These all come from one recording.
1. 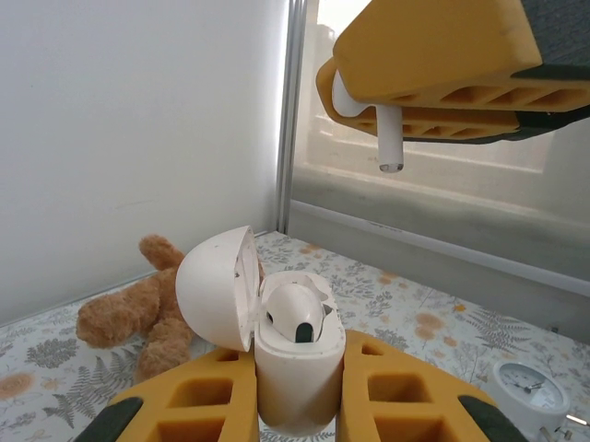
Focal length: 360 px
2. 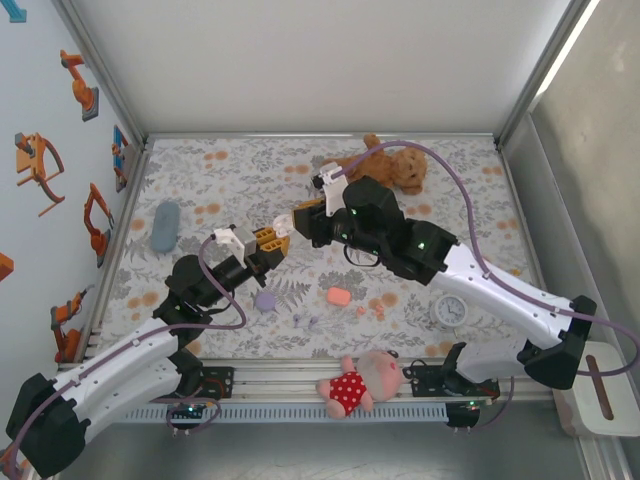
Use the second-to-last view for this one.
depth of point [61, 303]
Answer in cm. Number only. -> 62.4
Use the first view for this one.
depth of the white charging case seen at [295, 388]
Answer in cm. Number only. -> 7.2
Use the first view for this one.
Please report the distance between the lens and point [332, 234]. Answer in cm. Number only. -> 97.6
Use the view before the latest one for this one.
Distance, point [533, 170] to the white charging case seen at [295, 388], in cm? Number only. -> 76.9
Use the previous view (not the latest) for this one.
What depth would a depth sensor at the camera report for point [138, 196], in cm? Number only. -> 69.7
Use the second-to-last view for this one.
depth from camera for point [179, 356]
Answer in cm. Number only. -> 40.4
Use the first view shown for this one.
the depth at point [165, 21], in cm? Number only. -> 63.9
